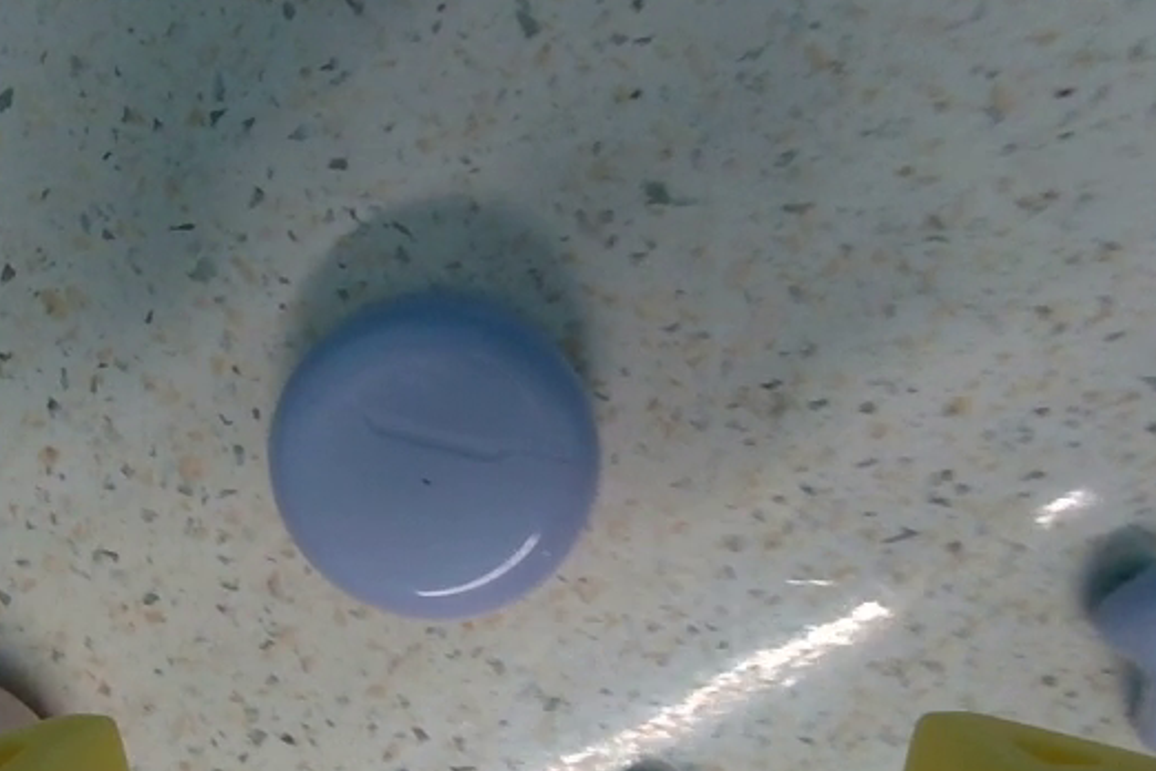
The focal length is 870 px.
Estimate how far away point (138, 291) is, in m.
0.139
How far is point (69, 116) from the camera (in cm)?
13.3
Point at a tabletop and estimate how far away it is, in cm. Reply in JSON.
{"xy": [853, 162], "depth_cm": 12.8}
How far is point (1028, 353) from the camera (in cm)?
13.3
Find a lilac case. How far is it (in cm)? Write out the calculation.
Pixel: (432, 453)
Edge pixels: (330, 330), (540, 582)
Size in the image = √((540 - 330)² + (582 - 330)²) = 328 px
Actual size ≈ 4.7 cm
Depth = focal length · actual size / size in the image = 870 · 4.7 / 328 = 12.5 cm
